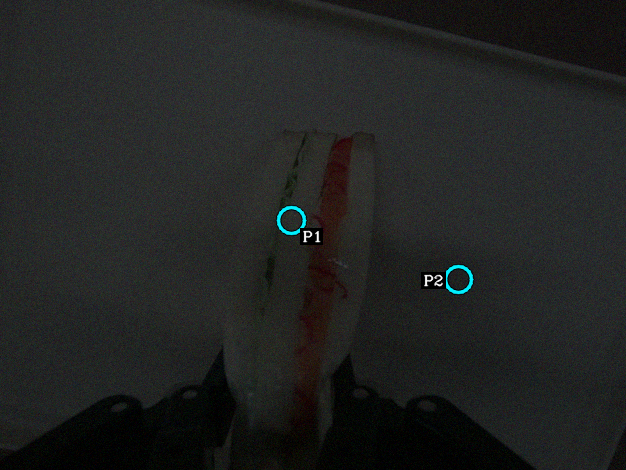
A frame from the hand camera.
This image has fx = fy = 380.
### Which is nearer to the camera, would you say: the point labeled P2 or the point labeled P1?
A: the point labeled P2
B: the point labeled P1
B

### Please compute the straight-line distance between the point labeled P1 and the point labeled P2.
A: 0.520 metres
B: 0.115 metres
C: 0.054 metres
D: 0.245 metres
B

